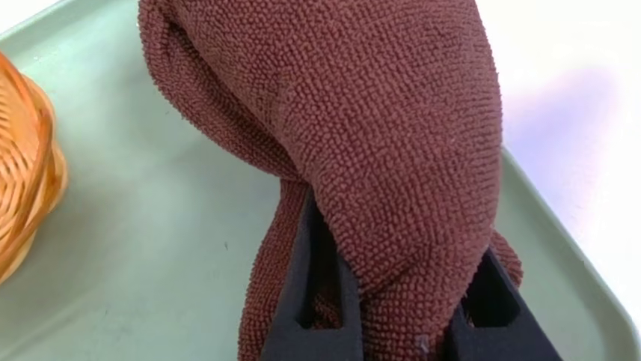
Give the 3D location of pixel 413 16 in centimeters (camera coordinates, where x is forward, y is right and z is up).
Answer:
(9.2, 1.8, 3.1)

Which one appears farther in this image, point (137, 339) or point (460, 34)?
point (137, 339)

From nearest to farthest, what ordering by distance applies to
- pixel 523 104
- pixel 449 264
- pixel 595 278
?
pixel 449 264
pixel 595 278
pixel 523 104

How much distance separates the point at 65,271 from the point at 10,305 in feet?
0.080

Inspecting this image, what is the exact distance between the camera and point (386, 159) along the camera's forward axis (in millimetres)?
84

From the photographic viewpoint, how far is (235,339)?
0.192m

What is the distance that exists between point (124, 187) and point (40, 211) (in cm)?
4.9

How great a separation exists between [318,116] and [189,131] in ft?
0.436

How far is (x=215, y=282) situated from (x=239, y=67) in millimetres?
119

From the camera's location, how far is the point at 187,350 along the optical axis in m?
0.192

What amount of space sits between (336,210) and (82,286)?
153 mm

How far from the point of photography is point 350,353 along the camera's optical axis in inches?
2.75

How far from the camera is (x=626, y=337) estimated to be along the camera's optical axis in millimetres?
186

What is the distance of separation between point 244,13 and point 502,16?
0.167 m

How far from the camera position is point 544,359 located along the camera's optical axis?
0.069m

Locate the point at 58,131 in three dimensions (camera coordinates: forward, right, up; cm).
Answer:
(21.1, -11.1, 2.1)

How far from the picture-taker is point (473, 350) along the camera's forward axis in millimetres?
72

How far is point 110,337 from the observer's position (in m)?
0.193

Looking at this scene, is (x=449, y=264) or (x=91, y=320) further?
(x=91, y=320)

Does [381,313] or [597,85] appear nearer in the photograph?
[381,313]

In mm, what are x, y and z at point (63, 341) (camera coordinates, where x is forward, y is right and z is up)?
(193, -102, -64)

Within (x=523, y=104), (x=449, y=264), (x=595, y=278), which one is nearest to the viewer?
(x=449, y=264)

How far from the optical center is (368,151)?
0.280ft
